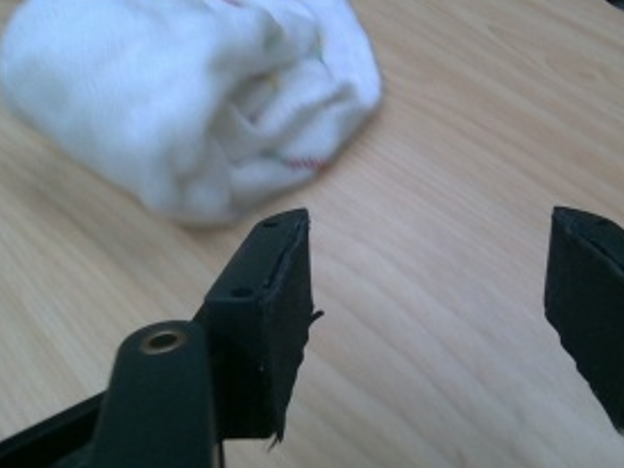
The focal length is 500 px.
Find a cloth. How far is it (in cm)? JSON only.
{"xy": [189, 96], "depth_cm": 16.9}
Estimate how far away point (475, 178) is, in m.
0.218
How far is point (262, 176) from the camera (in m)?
0.198
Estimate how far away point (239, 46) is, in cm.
18.3
